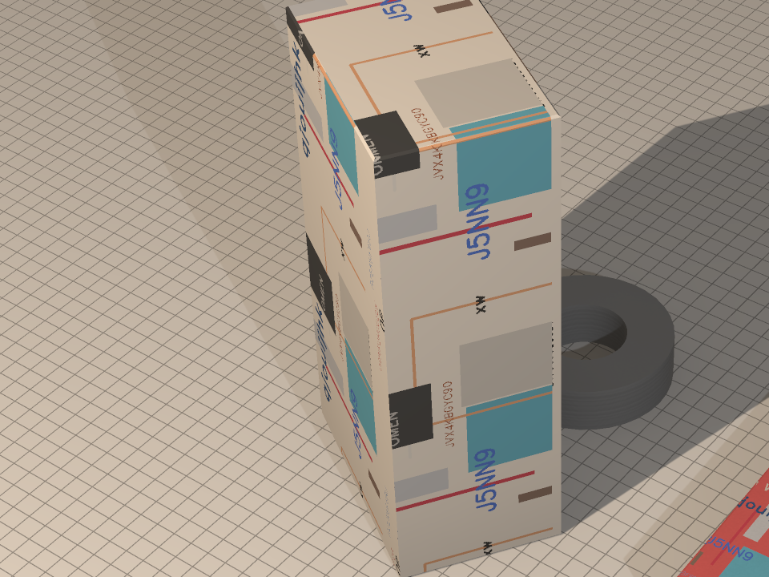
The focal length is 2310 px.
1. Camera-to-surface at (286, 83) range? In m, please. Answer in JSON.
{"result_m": 1.042}
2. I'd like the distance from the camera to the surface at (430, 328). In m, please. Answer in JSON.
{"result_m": 0.738}
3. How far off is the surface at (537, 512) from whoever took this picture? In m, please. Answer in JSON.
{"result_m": 0.807}
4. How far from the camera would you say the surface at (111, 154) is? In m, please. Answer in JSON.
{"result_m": 1.007}
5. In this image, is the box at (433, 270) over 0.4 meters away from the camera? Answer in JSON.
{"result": true}
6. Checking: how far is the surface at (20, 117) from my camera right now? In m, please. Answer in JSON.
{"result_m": 1.032}
